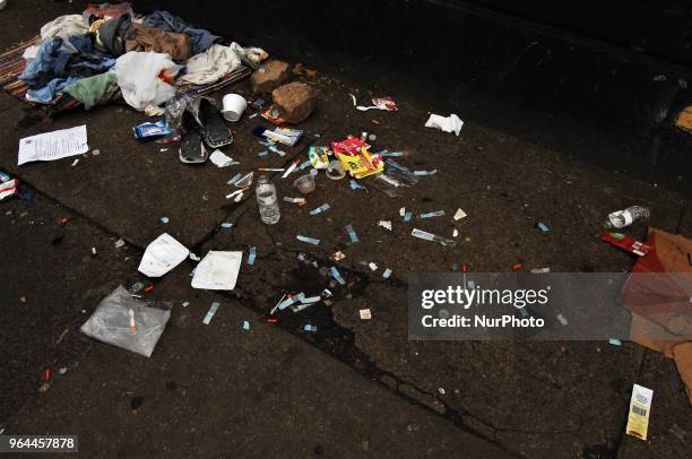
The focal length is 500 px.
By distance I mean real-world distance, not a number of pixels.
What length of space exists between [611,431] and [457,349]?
2.74 ft

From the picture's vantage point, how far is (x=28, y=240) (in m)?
3.43

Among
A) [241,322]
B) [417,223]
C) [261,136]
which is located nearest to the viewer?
[241,322]

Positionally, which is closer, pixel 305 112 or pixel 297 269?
pixel 297 269

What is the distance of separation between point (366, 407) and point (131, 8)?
519cm

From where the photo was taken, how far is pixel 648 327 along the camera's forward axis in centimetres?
287

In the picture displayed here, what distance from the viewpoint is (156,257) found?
322cm

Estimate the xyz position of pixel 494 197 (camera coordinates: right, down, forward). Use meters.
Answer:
(1.09, -0.24, 3.64)

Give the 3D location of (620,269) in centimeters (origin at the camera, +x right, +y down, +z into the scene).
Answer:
(174, 25, 316)

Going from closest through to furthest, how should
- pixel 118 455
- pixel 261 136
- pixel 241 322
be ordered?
pixel 118 455, pixel 241 322, pixel 261 136

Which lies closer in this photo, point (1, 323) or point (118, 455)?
point (118, 455)

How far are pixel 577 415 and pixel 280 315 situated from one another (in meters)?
1.67

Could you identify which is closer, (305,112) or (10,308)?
(10,308)

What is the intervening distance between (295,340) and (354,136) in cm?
198

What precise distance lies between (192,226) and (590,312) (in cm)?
260

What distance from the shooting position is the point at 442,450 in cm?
242

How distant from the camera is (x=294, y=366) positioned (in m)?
2.73

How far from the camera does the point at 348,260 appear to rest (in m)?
3.23

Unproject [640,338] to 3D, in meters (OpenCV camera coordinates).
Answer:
(1.67, 0.62, 2.82)

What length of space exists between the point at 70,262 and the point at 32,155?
1.32 metres

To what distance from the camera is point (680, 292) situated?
9.84ft

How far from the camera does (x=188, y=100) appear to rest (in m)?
4.26

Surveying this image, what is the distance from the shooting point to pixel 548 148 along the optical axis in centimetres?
402
